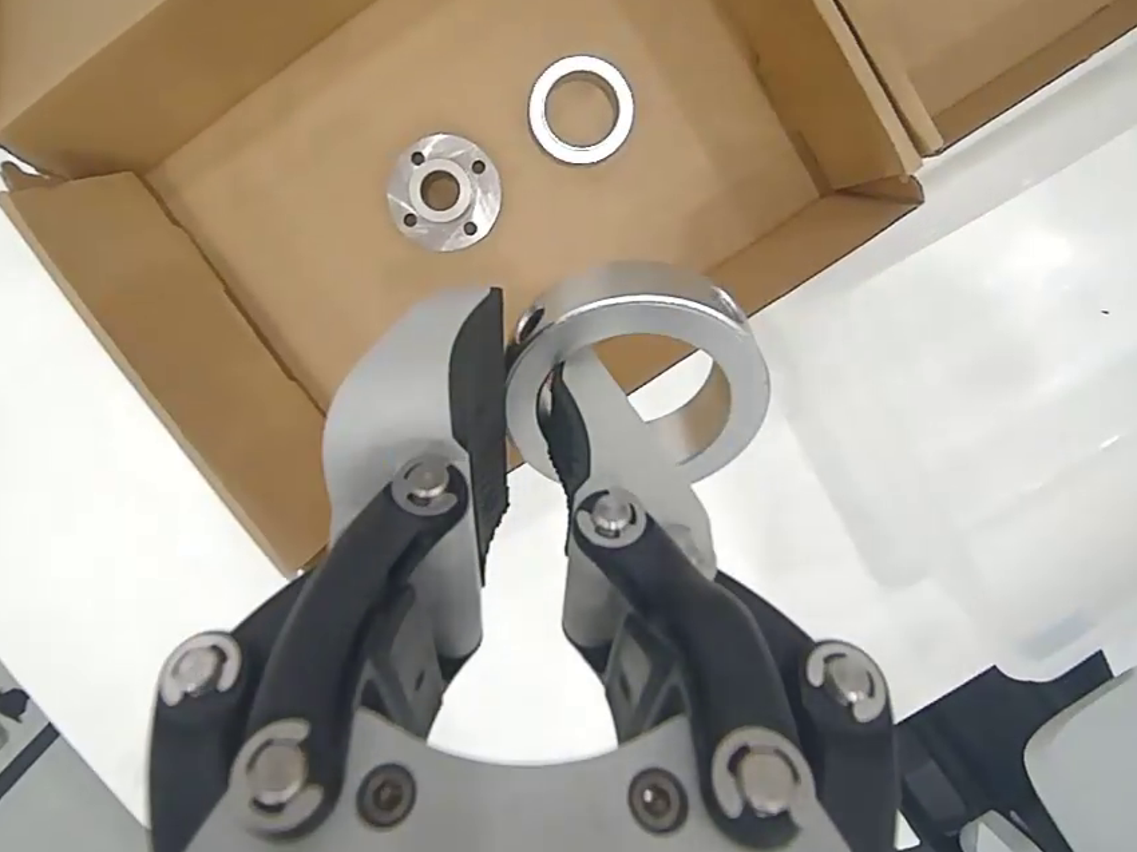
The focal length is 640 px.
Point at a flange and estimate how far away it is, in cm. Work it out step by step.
Pixel: (446, 194)
Opposite edges: (416, 245), (474, 141)
Apparent span = sqrt((474 - 416)^2 + (245 - 141)^2) = 119 px
Actual span: about 5.8 cm
Distance = focal length * actual span / apparent span = 640 * 5.8 / 119 = 31.2 cm
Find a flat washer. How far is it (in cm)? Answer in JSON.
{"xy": [582, 111], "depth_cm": 31.2}
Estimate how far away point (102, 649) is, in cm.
35.6
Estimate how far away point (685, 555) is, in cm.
8.5
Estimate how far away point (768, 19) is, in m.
0.28
